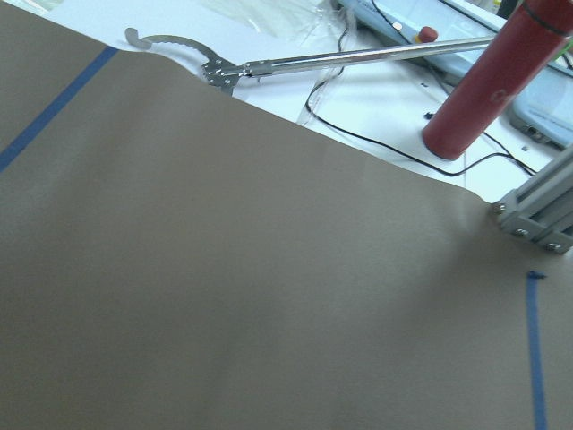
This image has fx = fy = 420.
Which one is closer up, the point at (390, 102) or the point at (77, 149)?
=> The point at (77, 149).
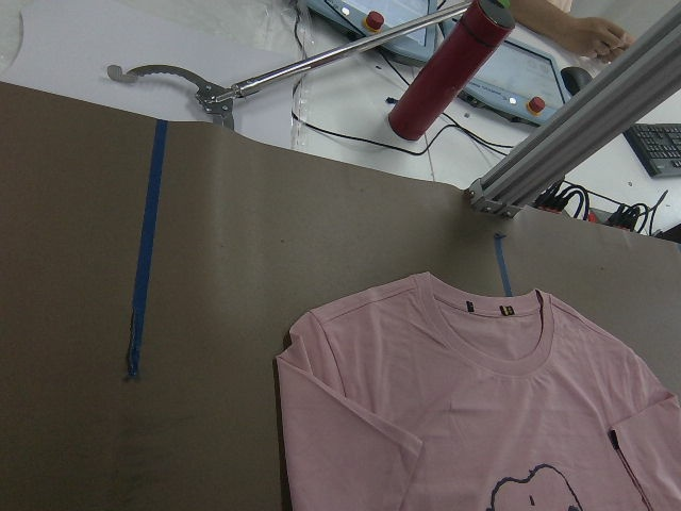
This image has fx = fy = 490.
Which one is closer up, the point at (228, 447) or the point at (469, 422)?
=> The point at (228, 447).
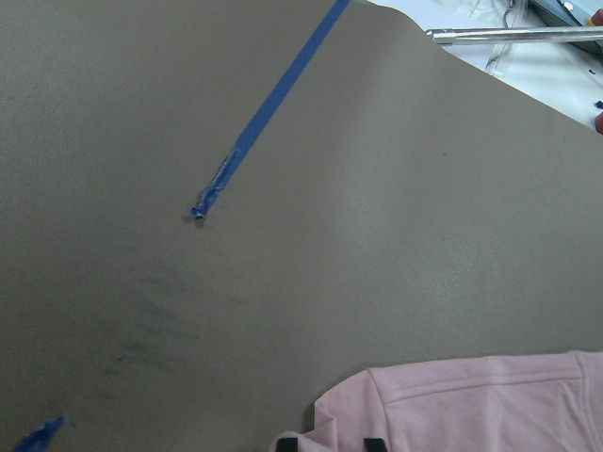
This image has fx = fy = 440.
Which one is closer up, the point at (226, 342) or the point at (324, 250)?
=> The point at (226, 342).
